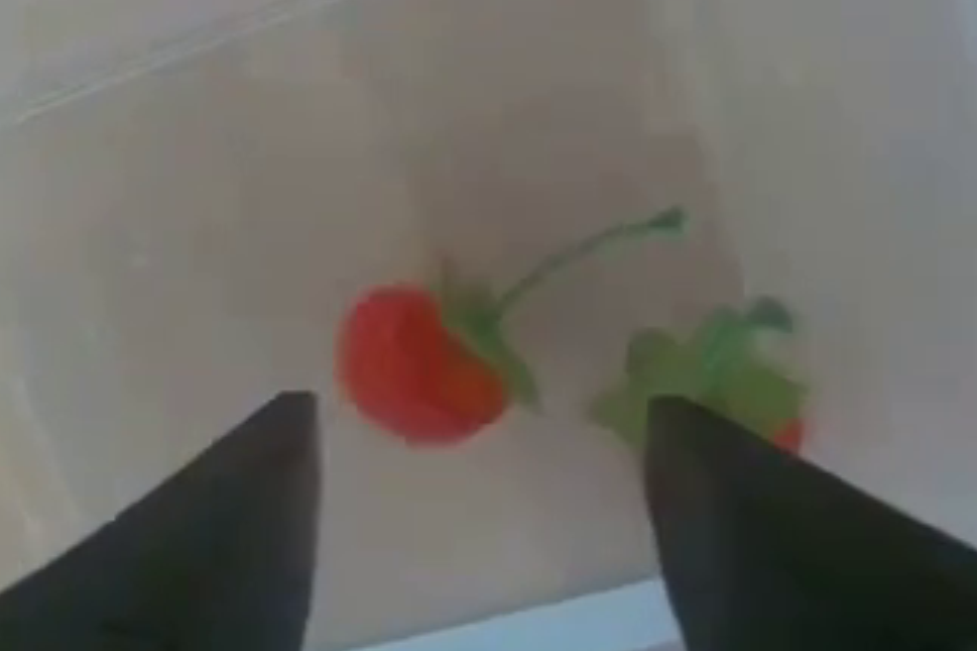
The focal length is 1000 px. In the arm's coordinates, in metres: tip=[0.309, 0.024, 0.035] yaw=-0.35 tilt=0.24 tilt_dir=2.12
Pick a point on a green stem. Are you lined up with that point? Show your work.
Green stem: at (669, 219)
Going straight down, the gripper lands at: (527, 357)
Error right in the picture: about 0.020 m
Error up in the picture: about 0.022 m
Picture right, in the arm's axes = (cos(yaw), sin(yaw)) = (cos(-0.35), sin(-0.35)) = (0.939, -0.343)
Picture up, in the arm's axes = (-sin(yaw), cos(yaw)) = (0.343, 0.939)
Move = error right * picture right + error up * picture up = 0.020 * (0.939, -0.343) + 0.022 * (0.343, 0.939) = (0.026, 0.014) m
Target = tip + move = (0.309, 0.024) + (0.026, 0.014) = (0.335, 0.038) m
Distance to move = sqrt(0.026^2 + 0.014^2) = 0.030 m
Lined up (within 0.02 m)? 0.030 >= 0.02, so no
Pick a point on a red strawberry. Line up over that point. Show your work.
Red strawberry: at (437, 376)
Going straight down, the gripper lands at: (527, 357)
Error right in the picture: about -0.013 m
Error up in the picture: about -0.003 m
Picture right, in the arm's axes = (cos(yaw), sin(yaw)) = (cos(-0.35), sin(-0.35)) = (0.939, -0.343)
Picture up, in the arm's axes = (-sin(yaw), cos(yaw)) = (0.343, 0.939)
Move = error right * picture right + error up * picture up = -0.013 * (0.939, -0.343) + (-0.003) * (0.343, 0.939) = (-0.013, 0.002) m
Target = tip + move = (0.309, 0.024) + (-0.013, 0.002) = (0.296, 0.026) m
Distance to move = sqrt((-0.013)^2 + 0.002^2) = 0.013 m
Lined up already (within 0.02 m)? 0.013 < 0.02, so yes
